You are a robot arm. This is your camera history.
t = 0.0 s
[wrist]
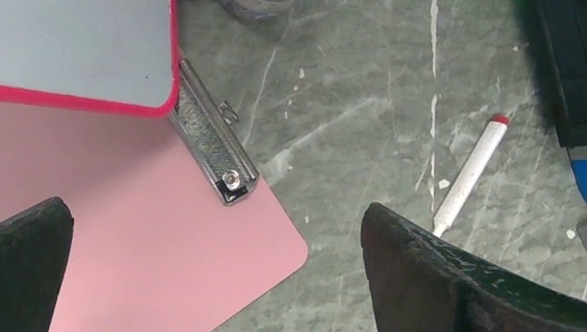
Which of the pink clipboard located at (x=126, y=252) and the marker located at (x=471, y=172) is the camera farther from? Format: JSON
{"estimate": "marker"}

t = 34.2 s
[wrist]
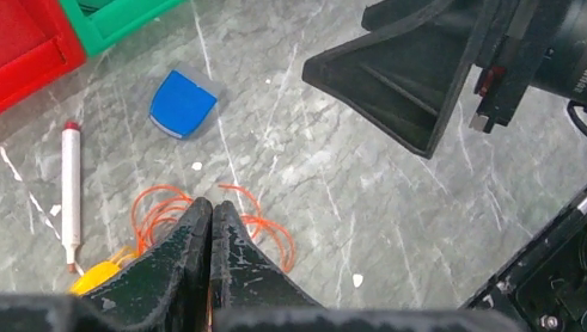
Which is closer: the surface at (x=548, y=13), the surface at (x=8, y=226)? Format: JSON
{"estimate": "surface at (x=548, y=13)"}

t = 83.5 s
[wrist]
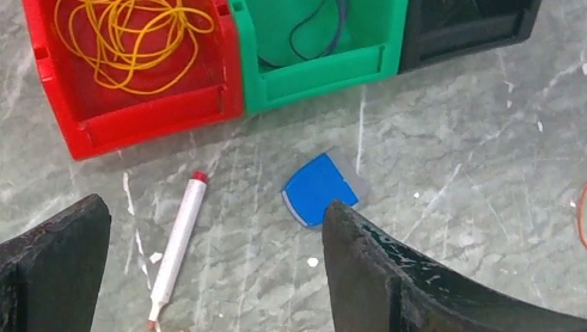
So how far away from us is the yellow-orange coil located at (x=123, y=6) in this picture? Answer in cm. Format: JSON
{"estimate_cm": 37.1}

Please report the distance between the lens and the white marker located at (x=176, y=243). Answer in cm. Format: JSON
{"estimate_cm": 35.1}

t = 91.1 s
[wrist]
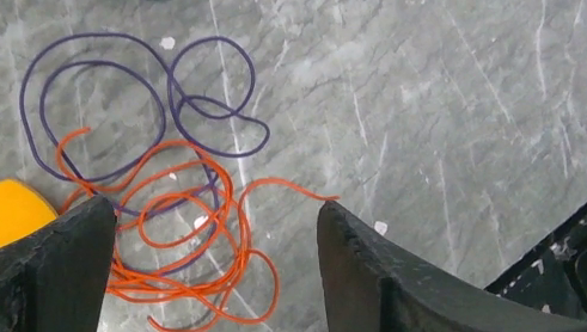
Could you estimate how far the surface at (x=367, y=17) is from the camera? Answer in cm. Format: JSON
{"estimate_cm": 30.7}

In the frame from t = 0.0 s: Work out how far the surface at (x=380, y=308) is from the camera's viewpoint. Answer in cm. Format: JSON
{"estimate_cm": 13.2}

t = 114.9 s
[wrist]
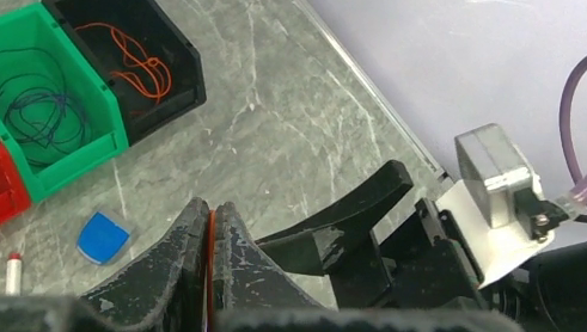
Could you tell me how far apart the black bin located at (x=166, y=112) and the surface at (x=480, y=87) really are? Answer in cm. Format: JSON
{"estimate_cm": 44.8}

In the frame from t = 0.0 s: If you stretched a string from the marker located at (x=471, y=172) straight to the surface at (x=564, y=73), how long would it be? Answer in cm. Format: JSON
{"estimate_cm": 9.4}

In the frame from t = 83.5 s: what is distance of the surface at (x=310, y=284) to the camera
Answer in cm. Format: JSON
{"estimate_cm": 37.8}

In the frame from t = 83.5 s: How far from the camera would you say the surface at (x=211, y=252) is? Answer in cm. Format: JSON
{"estimate_cm": 36.5}

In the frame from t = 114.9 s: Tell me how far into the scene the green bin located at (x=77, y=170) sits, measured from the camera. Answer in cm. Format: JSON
{"estimate_cm": 51.8}

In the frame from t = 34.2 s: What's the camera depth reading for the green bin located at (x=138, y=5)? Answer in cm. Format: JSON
{"estimate_cm": 37.8}

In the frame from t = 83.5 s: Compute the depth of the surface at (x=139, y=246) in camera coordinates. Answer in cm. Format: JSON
{"estimate_cm": 35.3}

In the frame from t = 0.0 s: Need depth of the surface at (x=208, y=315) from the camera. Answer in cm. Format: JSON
{"estimate_cm": 32.2}

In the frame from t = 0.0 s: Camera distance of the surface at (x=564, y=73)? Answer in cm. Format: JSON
{"estimate_cm": 37.9}

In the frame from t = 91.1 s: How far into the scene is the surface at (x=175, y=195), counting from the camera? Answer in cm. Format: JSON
{"estimate_cm": 25.9}

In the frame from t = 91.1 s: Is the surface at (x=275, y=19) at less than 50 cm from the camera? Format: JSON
{"estimate": true}

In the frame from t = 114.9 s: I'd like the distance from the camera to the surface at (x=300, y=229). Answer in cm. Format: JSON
{"estimate_cm": 32.5}

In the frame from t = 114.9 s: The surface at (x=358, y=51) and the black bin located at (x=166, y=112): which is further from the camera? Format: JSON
{"estimate": "surface at (x=358, y=51)"}

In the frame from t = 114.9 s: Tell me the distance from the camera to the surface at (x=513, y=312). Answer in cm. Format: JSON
{"estimate_cm": 32.0}

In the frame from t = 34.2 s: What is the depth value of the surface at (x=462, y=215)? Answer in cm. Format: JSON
{"estimate_cm": 47.7}

